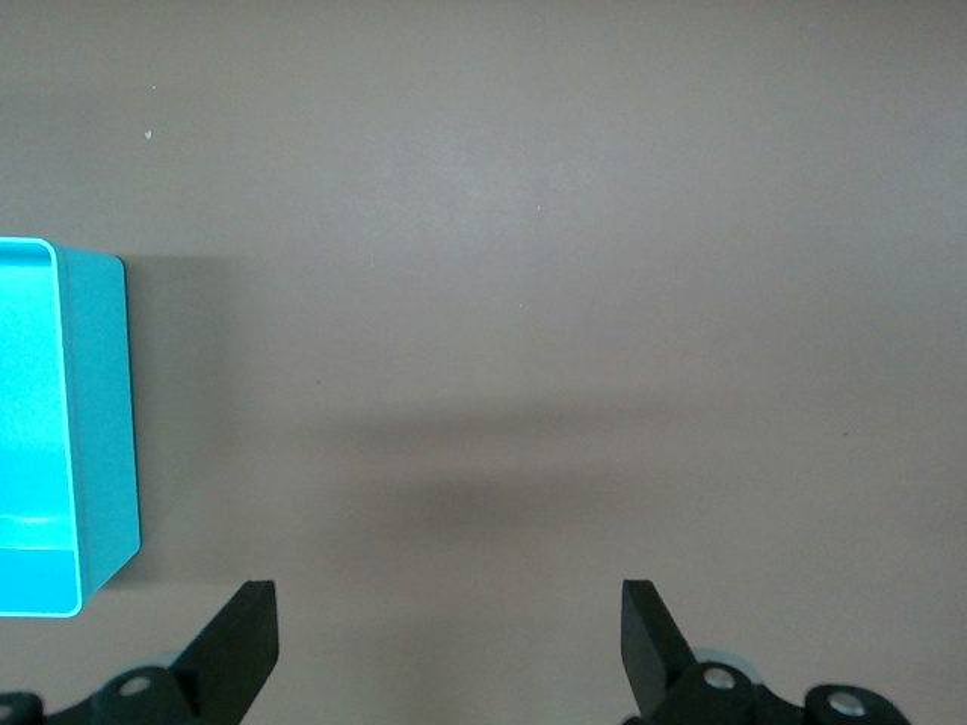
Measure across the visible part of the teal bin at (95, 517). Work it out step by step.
Actual size ≈ 30.9 cm
Opposite edges: (70, 249), (70, 615)
Size in the image = 615 - 249 = 366 px
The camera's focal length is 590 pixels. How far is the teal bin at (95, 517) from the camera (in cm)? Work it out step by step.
Depth = focal length × actual size / size in the image = 590 × 30.9 / 366 = 49.8 cm
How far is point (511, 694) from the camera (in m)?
0.624
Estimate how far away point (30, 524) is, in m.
0.598
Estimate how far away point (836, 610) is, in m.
0.607
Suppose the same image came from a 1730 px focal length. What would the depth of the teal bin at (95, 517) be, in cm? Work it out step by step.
Depth = focal length × actual size / size in the image = 1730 × 30.9 / 366 = 146.1 cm
